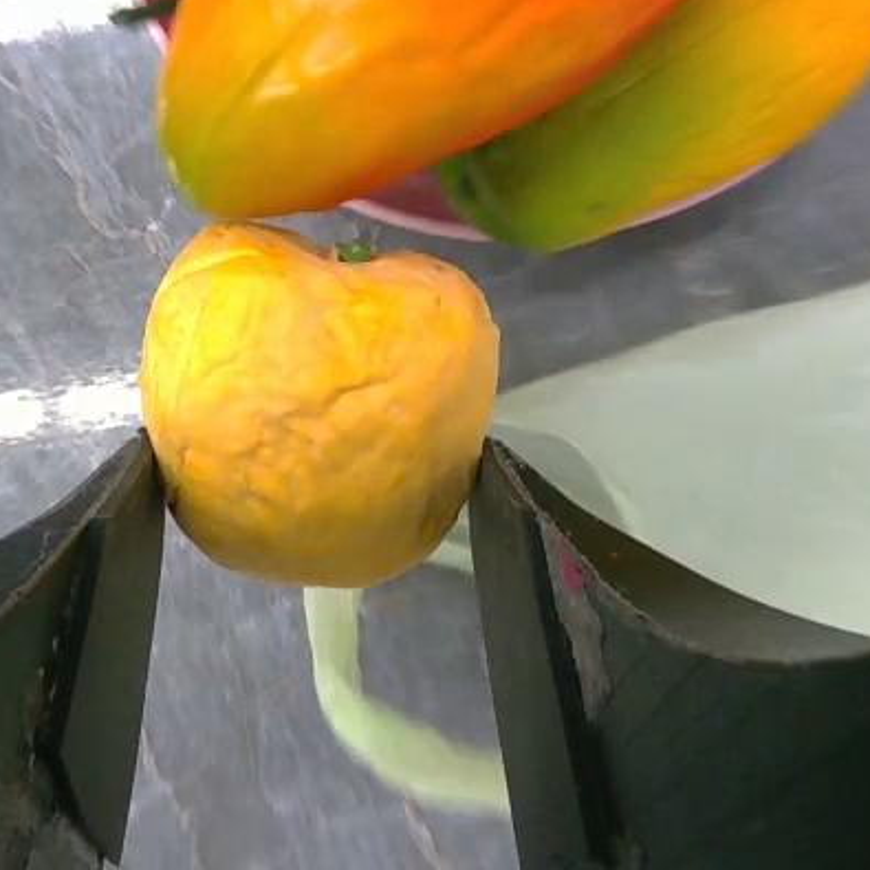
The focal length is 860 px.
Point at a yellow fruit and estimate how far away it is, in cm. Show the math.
Pixel: (313, 364)
Edges: (140, 380), (480, 442)
Apparent span = √((480 − 140)² + (442 − 380)²) = 346 px
True span ≈ 5.4 cm
Distance = focal length × true span / apparent span = 860 × 5.4 / 346 = 13.4 cm
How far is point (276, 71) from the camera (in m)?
0.109
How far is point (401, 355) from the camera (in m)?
0.124
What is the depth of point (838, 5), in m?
0.154
